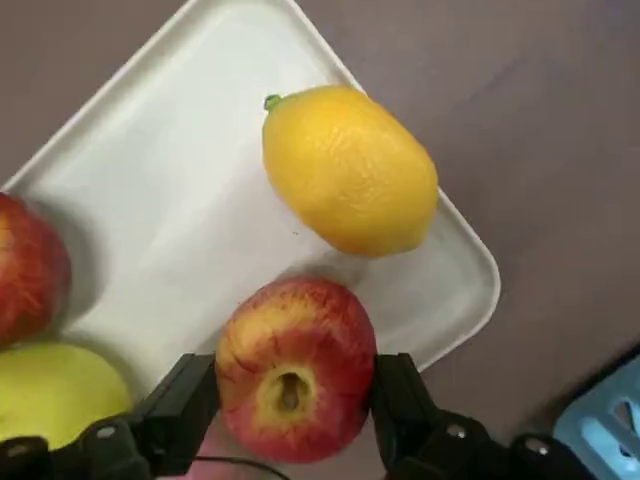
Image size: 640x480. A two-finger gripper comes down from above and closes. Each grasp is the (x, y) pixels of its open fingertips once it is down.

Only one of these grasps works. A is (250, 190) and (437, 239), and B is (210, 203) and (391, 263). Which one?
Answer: A

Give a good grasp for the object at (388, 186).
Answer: [[289, 236], [414, 110]]

